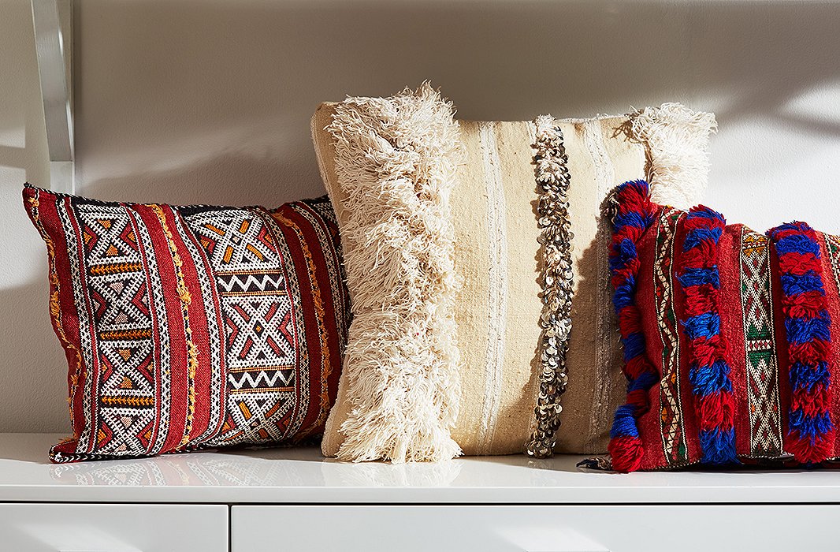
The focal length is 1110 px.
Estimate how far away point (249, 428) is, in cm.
145.1
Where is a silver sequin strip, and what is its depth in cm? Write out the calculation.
Location: (552, 281)
Opposite edges: (550, 456), (552, 117)
Size in pixels = sqrt((552 - 550)^2 + (456 - 117)^2) = 339 px
True size: about 44.0 cm
Distance from the camera = focal length * true size / size in pixels = 1110 * 44.0 / 339 = 144.1 cm
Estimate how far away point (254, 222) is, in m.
1.498
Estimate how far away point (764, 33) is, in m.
1.753
